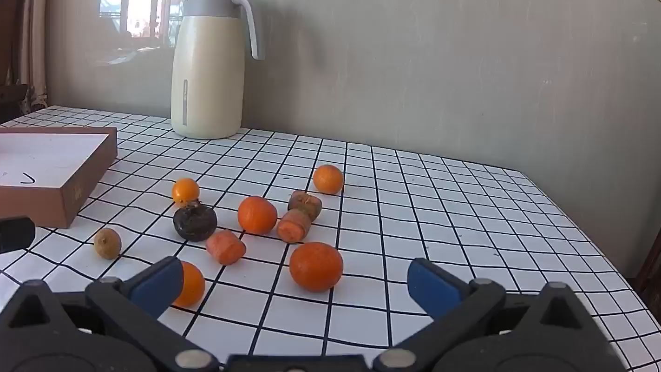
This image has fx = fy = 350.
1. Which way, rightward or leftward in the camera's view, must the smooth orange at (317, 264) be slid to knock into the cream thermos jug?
leftward
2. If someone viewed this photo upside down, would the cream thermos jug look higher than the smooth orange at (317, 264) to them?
no
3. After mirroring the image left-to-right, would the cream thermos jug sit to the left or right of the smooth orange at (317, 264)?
right
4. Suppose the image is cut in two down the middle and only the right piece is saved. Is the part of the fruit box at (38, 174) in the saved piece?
no
